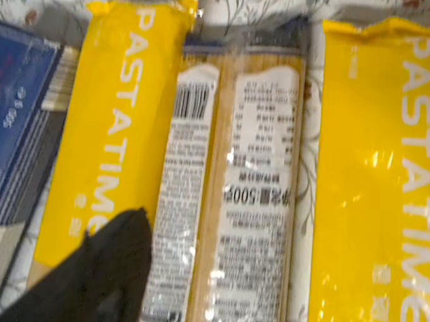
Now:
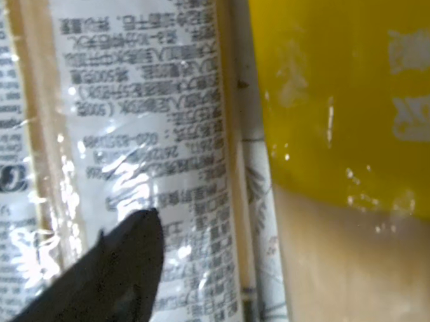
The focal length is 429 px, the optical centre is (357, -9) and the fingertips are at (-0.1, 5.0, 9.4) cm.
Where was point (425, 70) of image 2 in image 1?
[386, 284]
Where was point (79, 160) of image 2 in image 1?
[210, 312]
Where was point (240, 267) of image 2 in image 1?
out of view
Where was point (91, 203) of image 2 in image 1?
out of view
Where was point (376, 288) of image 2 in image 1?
out of view
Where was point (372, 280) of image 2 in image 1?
out of view
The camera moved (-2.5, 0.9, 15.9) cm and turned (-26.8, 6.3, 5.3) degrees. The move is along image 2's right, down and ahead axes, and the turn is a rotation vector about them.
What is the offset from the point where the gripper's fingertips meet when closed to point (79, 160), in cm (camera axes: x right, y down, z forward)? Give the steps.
In image 1: (210, 312)
Lens distortion: small
With the camera's turn undone = (210, 312) rotated by (26.8, -6.3, -5.3) degrees = (207, 84)
Shift in x = 207 − 79 = 128 px
Pixels from centre = 207 − 357 = -150 px
Depth = (focal length × move right − pixels from centre × move ahead) ÷ shift = (429 × (-2.5) − (-150) × 15.9) ÷ 128 = (-1072.5 − (-2385)) ÷ 128 = 1312.5 ÷ 128 = 10.3 cm
Right of the camera ≈ -6.7 cm
Down from the camera ≈ 3.8 cm
Offset = (right, down, depth) − fingertips = (-6.7, 3.8, 10.3) − (-0.1, 5.0, 9.4) = (-6.6, -1.2, 0.9) cm
Between the fingers? no
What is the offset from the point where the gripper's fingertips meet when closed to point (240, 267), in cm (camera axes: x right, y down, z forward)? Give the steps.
In image 1: out of view, so can't triangulate
Depth ≈ 12.4 cm
Right of the camera ≈ -3.4 cm
Down from the camera ≈ 7.5 cm
Offset = (right, down, depth) − fingertips = (-3.4, 7.5, 12.4) − (-0.1, 5.0, 9.4) = (-3.3, 2.5, 3.0) cm
Between the fingers? no
